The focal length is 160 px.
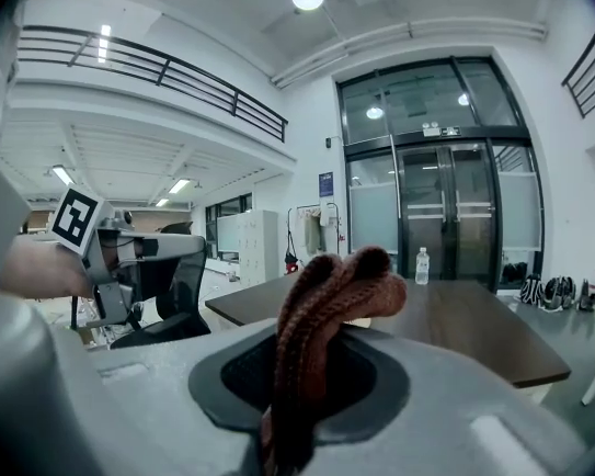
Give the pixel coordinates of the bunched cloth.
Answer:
(329,283)

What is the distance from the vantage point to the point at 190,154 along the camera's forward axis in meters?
2.26

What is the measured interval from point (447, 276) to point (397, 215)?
1.27 metres

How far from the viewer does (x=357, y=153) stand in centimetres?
268.3

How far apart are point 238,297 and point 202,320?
1.254 ft

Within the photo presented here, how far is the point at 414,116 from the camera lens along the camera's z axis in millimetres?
2075

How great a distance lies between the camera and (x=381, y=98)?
236.3 cm

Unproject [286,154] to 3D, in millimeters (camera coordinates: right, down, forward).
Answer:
(-216, -1584, 2935)

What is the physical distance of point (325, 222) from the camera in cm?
261.7

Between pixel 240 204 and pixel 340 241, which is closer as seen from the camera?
pixel 340 241

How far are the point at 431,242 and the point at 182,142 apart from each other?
387.1cm

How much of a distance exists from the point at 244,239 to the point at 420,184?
3529mm

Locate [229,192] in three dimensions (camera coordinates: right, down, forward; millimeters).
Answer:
(-2026, -1348, 4672)

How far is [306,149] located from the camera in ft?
9.90

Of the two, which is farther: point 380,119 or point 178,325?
point 380,119

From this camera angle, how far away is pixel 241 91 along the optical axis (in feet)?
7.50

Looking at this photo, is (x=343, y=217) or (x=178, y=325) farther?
(x=343, y=217)

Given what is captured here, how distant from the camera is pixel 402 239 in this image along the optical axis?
92.10 inches
